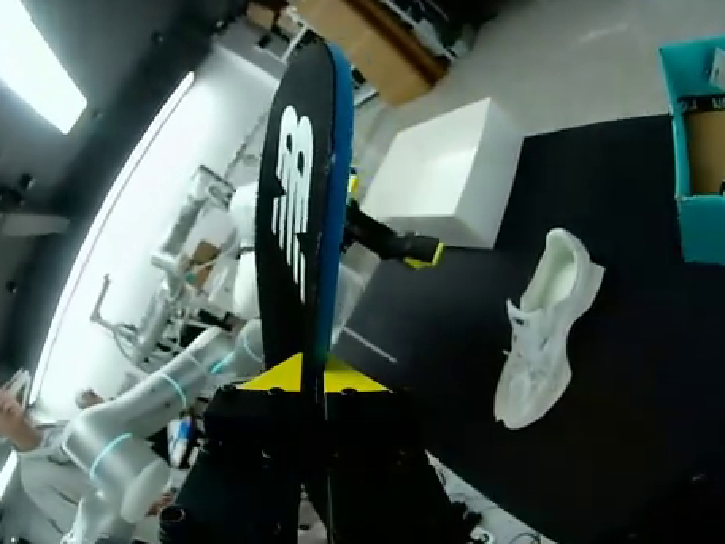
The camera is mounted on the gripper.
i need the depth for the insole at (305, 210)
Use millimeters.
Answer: 108 mm
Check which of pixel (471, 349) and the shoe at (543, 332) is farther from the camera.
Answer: Pixel (471, 349)
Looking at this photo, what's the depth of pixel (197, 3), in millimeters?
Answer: 3299 mm
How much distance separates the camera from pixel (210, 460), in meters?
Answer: 0.068 m
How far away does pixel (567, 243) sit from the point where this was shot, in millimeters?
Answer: 414 mm
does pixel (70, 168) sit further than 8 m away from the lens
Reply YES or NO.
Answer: NO
